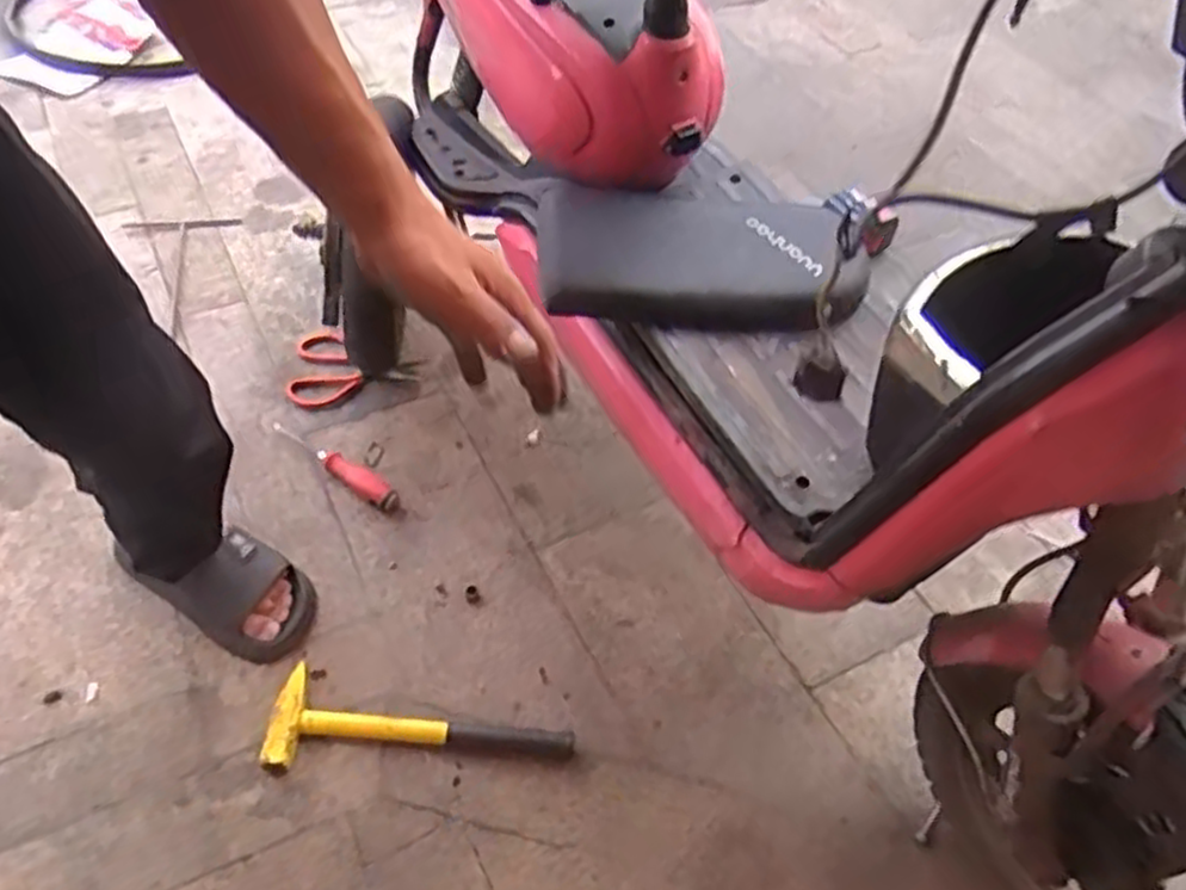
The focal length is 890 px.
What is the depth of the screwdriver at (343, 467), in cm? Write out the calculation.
Opposite edges: (273, 422), (399, 506)
True size across the line of sight ≈ 19.3 cm
Apparent size = √((399 - 273)² + (506 - 422)²) = 151 px
Distance = focal length · true size / apparent size = 890 · 19.3 / 151 = 113.8 cm
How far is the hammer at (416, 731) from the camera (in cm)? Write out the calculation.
Opposite edges: (259, 751), (574, 735)
True size across the line of sight ≈ 32.8 cm
Apparent size = √((574 - 259)² + (751 - 735)²) = 315 px
Distance = focal length · true size / apparent size = 890 · 32.8 / 315 = 92.7 cm
